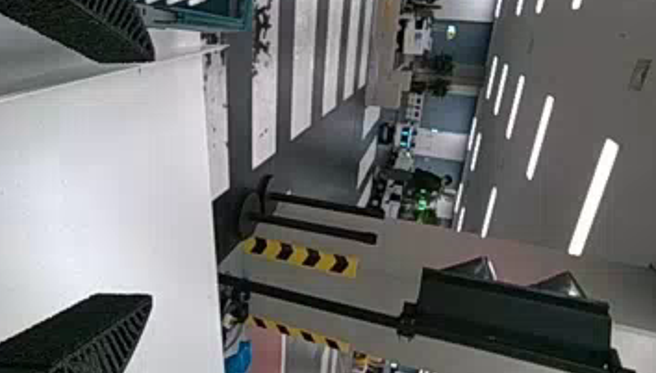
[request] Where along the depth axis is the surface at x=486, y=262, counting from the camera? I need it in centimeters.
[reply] 194 centimeters.
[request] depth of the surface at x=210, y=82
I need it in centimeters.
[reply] 201 centimeters.
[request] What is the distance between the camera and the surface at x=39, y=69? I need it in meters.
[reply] 0.36 meters.
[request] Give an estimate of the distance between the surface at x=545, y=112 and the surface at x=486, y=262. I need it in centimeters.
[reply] 487 centimeters.
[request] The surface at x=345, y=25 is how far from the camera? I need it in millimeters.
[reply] 4518 millimeters.
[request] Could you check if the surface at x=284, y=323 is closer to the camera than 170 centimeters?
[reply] No.
